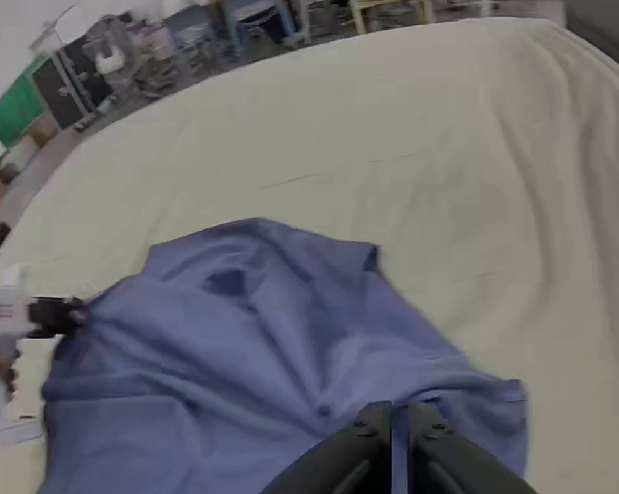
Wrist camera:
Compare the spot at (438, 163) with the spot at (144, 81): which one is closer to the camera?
The spot at (438, 163) is closest.
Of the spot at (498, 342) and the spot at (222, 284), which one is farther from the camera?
The spot at (222, 284).
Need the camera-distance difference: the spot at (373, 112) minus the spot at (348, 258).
8.7in behind.
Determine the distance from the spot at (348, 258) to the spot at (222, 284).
Best guess: 6.2in.
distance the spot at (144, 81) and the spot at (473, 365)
That's roughly 174.8in.
